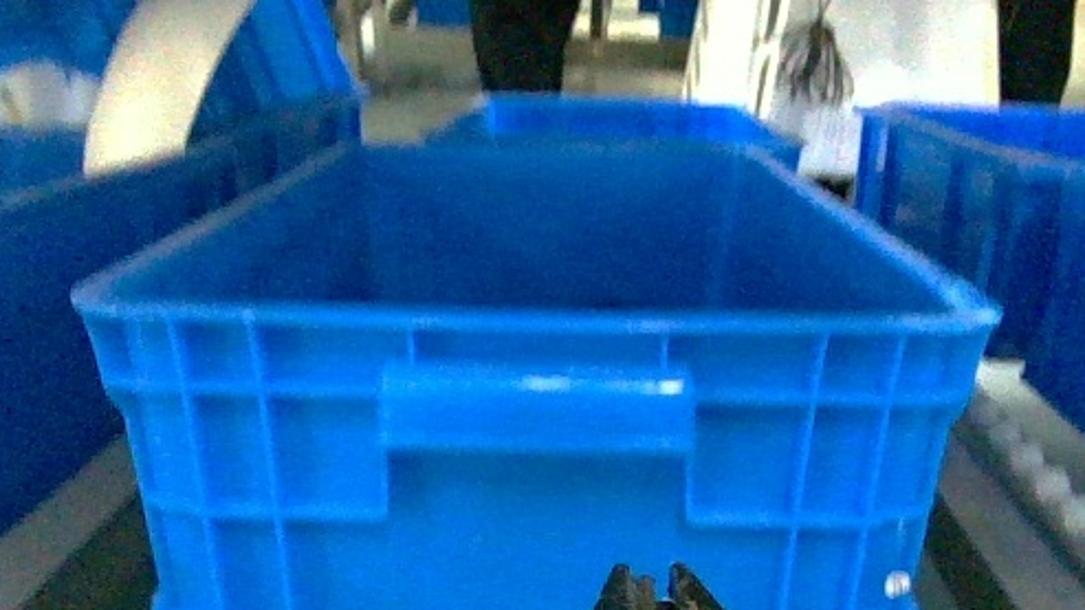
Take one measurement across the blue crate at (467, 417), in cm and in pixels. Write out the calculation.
Physical span ≈ 29.3 cm
Edges: (125, 413), (950, 423)
Apparent span = √((950 − 125)² + (423 − 413)²) = 825 px
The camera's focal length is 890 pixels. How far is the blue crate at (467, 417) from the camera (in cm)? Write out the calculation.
Depth = focal length × physical span ÷ apparent span = 890 × 29.3 ÷ 825 = 31.6 cm
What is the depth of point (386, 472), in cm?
31.7
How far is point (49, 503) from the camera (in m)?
0.451
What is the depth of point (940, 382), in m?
0.305
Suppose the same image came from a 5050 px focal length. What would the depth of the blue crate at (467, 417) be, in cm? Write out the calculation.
Depth = focal length × physical span ÷ apparent span = 5050 × 29.3 ÷ 825 = 179.4 cm
